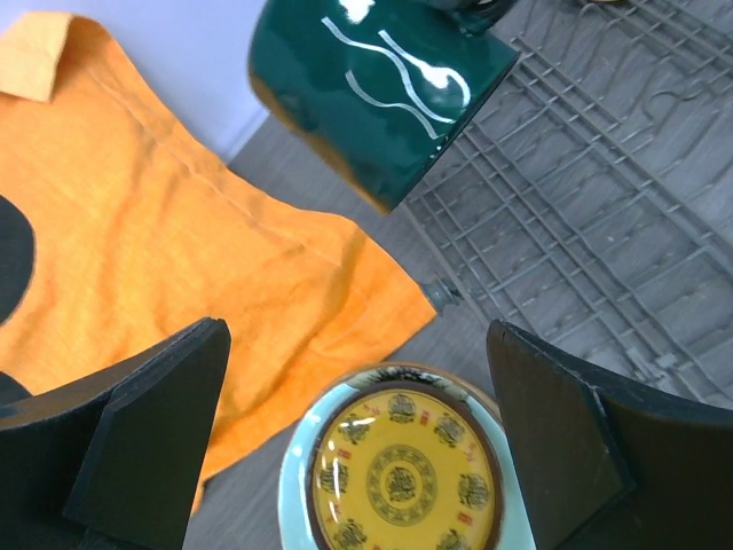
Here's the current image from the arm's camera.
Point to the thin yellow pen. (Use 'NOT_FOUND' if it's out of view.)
NOT_FOUND

